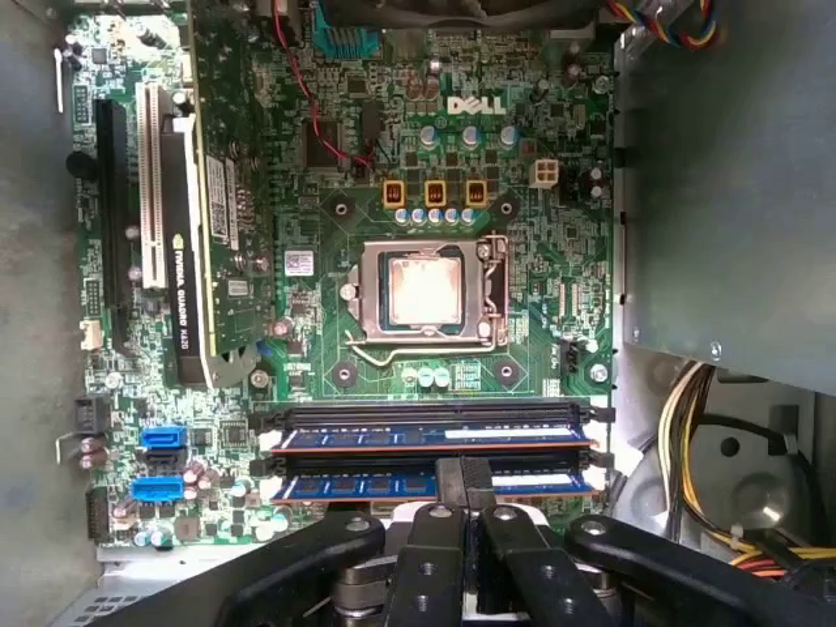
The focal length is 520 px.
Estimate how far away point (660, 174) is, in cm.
21.2
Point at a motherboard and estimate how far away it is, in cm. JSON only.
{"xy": [337, 218], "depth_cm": 23.4}
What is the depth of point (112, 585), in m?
0.245
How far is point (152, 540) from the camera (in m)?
0.240
